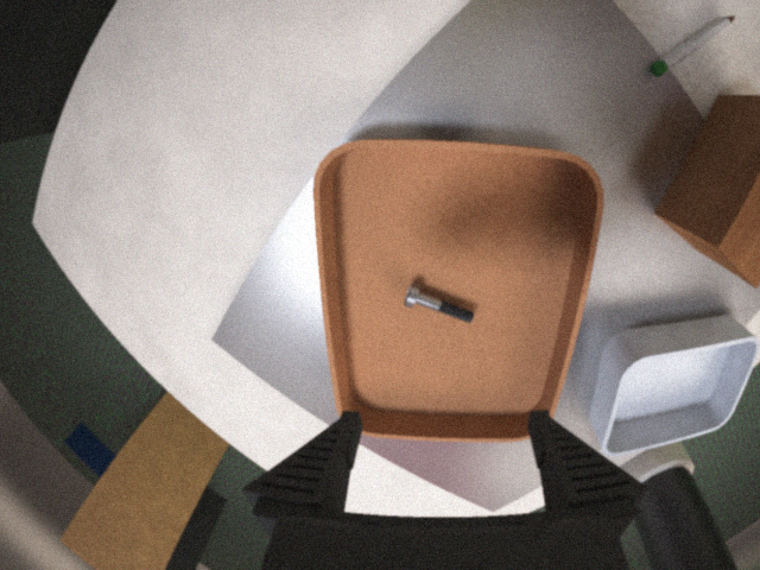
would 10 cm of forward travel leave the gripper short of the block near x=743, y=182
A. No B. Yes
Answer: A
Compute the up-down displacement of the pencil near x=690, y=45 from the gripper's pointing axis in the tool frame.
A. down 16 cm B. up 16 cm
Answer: B
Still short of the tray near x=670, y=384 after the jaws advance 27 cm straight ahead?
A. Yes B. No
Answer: B
